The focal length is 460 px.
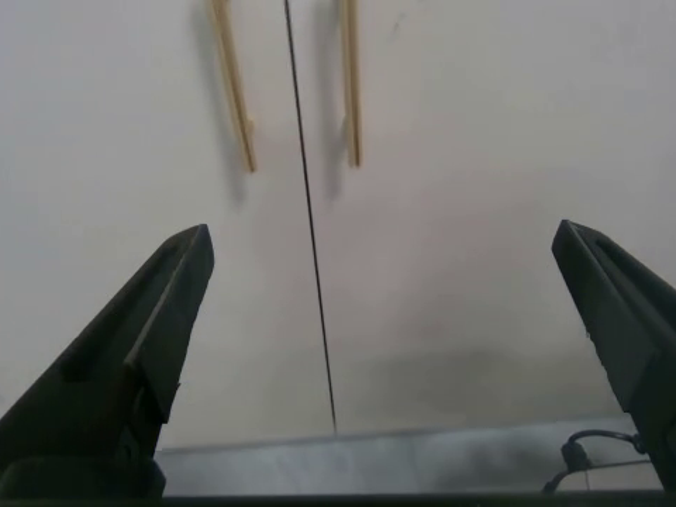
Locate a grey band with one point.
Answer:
[368,454]

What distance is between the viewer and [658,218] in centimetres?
45.7

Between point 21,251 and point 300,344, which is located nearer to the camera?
point 21,251

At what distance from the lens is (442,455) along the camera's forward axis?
78.3cm

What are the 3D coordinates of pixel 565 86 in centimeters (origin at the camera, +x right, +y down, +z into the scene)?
(17.7, -13.0, 34.8)

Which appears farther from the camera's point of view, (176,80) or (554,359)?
(554,359)

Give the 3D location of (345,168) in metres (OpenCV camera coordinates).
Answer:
(0.007, -0.072, 0.385)

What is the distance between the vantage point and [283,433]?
68.5 cm

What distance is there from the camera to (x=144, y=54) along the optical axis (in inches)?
12.34

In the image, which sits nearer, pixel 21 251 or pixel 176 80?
pixel 176 80

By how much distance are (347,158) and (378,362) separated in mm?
302

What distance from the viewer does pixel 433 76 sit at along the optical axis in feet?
1.099

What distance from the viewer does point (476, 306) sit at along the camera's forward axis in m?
0.526

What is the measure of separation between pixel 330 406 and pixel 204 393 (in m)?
0.174

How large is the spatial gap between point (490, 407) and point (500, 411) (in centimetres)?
2.3

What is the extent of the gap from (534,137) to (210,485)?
0.735 meters

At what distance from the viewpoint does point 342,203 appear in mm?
410

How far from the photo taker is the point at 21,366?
53.0 centimetres
